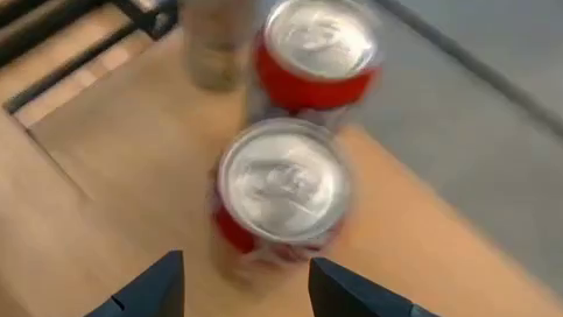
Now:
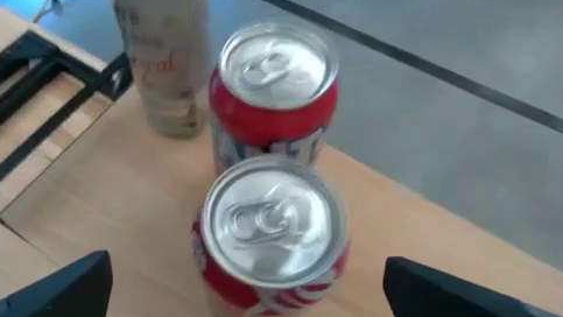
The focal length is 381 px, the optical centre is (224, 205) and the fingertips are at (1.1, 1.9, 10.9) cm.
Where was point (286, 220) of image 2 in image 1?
[297, 181]
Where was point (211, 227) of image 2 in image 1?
[227, 176]
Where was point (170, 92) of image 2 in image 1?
[214, 42]
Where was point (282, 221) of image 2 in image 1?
[293, 181]
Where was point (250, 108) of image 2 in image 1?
[287, 72]
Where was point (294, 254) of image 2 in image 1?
[297, 213]
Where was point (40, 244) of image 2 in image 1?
[65, 164]
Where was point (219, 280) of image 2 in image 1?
[226, 224]
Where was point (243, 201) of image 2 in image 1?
[261, 156]
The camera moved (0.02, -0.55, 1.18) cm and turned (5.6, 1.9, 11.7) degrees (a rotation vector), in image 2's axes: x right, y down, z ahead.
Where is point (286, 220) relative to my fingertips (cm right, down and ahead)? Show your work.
Same point in image 1: (297, 181)
Lens distortion: small
With the camera's turn undone = (297, 181) rotated by (-5.6, -1.9, -11.7) degrees = (281, 205)
Disparity in y = 205 − 220 = -15 px
Pixels from centre = 205 − 205 = 0 px
Depth = (focal length × move down − pixels from centre × move ahead) ÷ disparity = (381 × (-0.55) − 0 × 1.18) ÷ (-15) = (-209.55 − 0) ÷ (-15) = -209.55 ÷ (-15) = 14.0 cm
Right of the camera = (x − centre x) × depth ÷ focal length = (286 − 224) × 14.0 ÷ 381 = 2.3 cm
Down from the camera = (y − centre y) × depth ÷ focal length = (220 − 205) × 14.0 ÷ 381 = 0.6 cm
Offset = (right, down, depth) − fingertips = (2.3, 0.6, 14.0) − (1.1, 1.9, 10.9) = (1.2, -1.3, 3.1) cm
Between the fingers? no
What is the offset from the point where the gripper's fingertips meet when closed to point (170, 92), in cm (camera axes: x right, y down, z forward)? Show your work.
Same point in image 1: (214, 42)
Lens distortion: small
With the camera's turn undone = (214, 42) rotated by (-5.6, -1.9, -11.7) degrees = (174, 90)
Disparity in x = 174 − 170 = 4 px, too small to triangulate
Estimated depth ≈ 25.7 cm
Right of the camera = (x − centre x) × depth ÷ focal length = (170 − 224) × 25.7 ÷ 381 = -3.6 cm
Down from the camera = (y − centre y) × depth ÷ focal length = (92 − 205) × 25.7 ÷ 381 = -7.6 cm
Offset = (right, down, depth) − fingertips = (-3.6, -7.6, 25.7) − (1.1, 1.9, 10.9) = (-4.7, -9.5, 14.8) cm
Between the fingers? no
